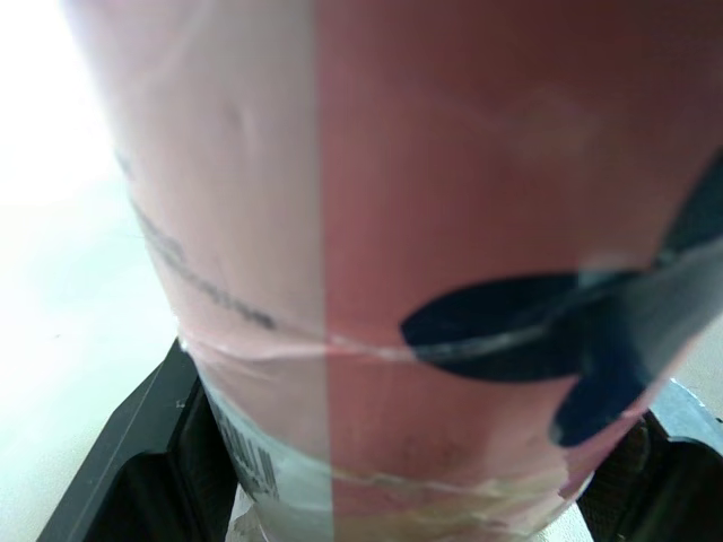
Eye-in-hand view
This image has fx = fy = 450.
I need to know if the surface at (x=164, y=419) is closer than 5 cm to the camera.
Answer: No.
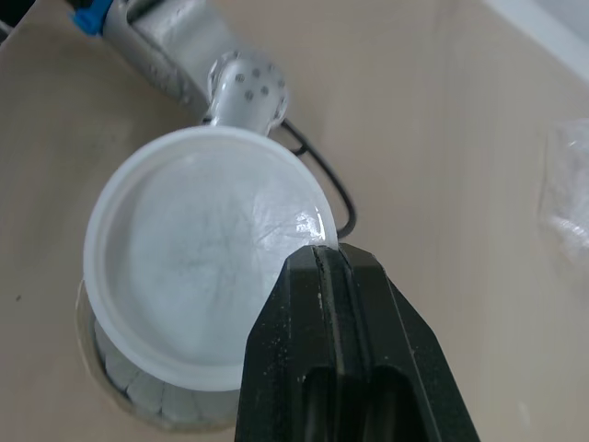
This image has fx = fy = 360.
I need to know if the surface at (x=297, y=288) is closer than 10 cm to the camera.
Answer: Yes.
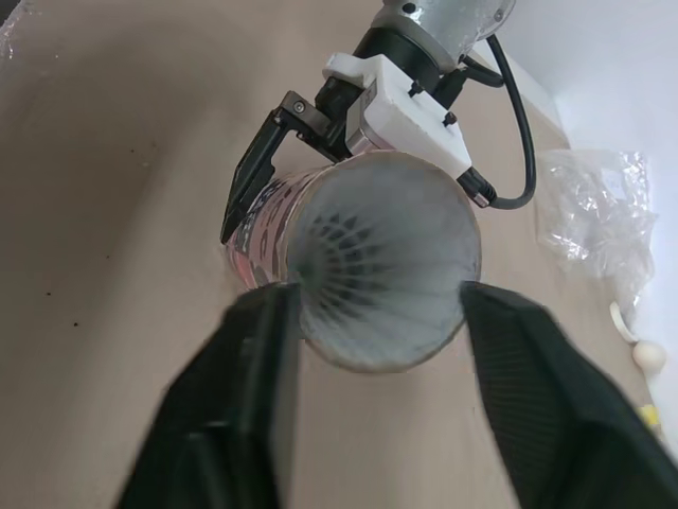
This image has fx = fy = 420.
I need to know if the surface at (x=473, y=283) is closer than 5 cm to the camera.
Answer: No.
